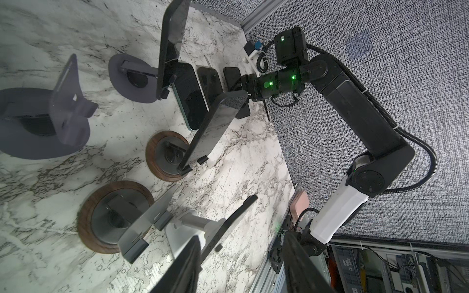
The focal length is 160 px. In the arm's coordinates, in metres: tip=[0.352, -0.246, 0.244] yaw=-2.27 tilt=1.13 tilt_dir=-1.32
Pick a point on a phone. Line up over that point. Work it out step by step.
Phone: at (186, 88)
Going straight down, the gripper lands at: (113, 230)
Offset right in the picture ≈ 0.077 m
Offset up in the picture ≈ 0.271 m
Picture right, in the arm's axes = (cos(yaw), sin(yaw)) = (cos(-2.27), sin(-2.27)) = (-0.644, -0.765)
Picture up, in the arm's axes = (-sin(yaw), cos(yaw)) = (0.765, -0.644)
Move = offset right × picture right + offset up × picture up = 0.077 × (-0.644, -0.765) + 0.271 × (0.765, -0.644) = (0.158, -0.233) m
Goal = tip + move = (0.352, -0.246) + (0.158, -0.233) = (0.510, -0.479) m
Distance to move = √(0.158² + (-0.233)²) = 0.282 m
Lined up before the move (within 0.02 m)? 0.282 ≥ 0.02, so no
